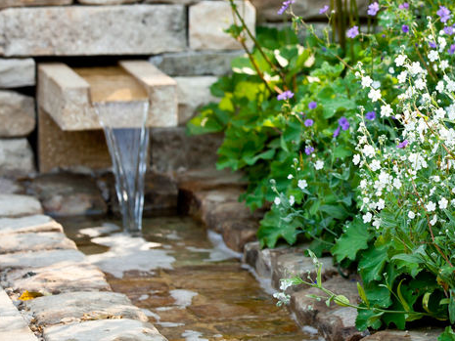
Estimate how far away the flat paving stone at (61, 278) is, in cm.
592.2
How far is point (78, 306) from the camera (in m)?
5.461
